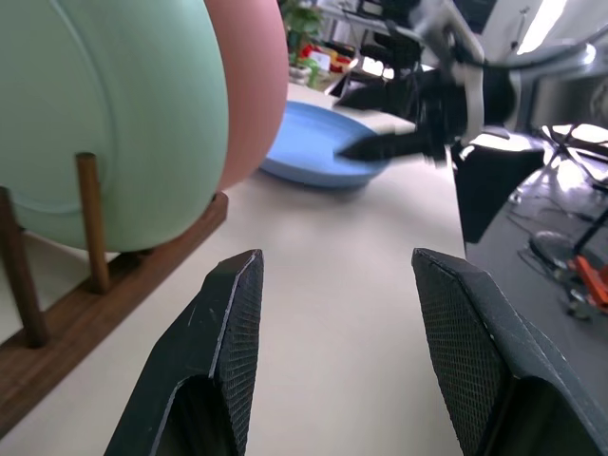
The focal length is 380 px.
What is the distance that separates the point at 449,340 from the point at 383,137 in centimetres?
29.4

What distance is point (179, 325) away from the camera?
0.222 ft

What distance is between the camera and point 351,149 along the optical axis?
1.196 ft

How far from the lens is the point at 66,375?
0.557ft

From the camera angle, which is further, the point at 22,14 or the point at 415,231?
the point at 415,231

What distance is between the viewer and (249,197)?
33.2 cm

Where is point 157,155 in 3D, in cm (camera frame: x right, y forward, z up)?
(-5.8, 14.9, 3.0)

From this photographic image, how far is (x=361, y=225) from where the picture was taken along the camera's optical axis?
1.104 feet

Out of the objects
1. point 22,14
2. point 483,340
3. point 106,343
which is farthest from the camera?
point 106,343

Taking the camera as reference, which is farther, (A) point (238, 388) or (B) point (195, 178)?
(B) point (195, 178)

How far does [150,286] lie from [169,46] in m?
0.141

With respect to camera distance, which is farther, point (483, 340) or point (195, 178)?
point (195, 178)

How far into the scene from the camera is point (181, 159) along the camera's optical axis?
0.151m

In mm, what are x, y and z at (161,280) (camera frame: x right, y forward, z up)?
(-87, 229, -31)

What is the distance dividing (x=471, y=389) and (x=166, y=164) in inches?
5.22

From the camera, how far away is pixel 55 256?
22.7 centimetres

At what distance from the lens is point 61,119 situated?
14.9 cm

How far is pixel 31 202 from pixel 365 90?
31.2 cm

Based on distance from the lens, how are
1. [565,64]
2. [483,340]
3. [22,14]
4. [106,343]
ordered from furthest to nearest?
1. [565,64]
2. [106,343]
3. [22,14]
4. [483,340]

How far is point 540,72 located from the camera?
1.022 ft

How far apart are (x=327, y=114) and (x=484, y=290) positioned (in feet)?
1.545

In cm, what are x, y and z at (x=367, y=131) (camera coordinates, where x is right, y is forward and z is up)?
(8.2, 48.7, 12.8)

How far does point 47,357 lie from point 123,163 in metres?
0.090
